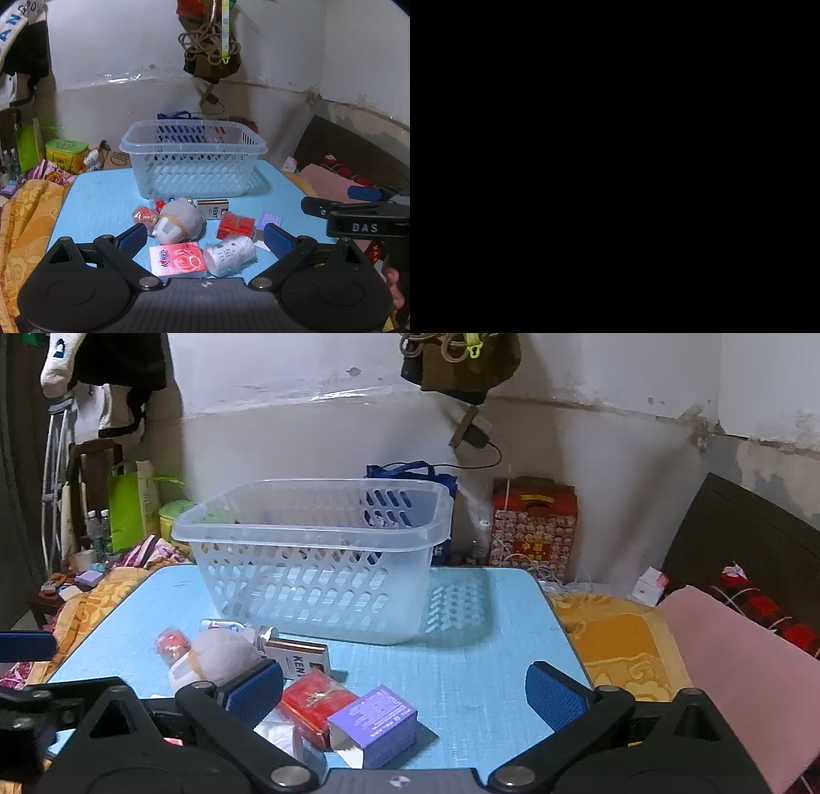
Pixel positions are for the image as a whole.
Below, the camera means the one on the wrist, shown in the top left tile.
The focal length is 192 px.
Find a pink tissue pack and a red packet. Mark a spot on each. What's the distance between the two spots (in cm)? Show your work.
Pink tissue pack: at (177, 259), depth ~ 23.5 cm
Red packet: at (237, 225), depth ~ 30.6 cm
Difference across the image ~ 9.3 cm
Depth difference = 30.6 - 23.5 = 7.1 cm
Total distance = sqrt(difference across the image**2 + depth difference**2) = sqrt(9.3**2 + 7.1**2) = 11.7 cm
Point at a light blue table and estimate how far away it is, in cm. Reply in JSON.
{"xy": [102, 199], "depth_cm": 36.4}
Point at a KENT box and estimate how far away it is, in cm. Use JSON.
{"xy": [212, 209], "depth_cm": 33.3}
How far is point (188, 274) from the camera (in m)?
0.220
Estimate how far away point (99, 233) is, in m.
0.287
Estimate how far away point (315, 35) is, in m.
0.907
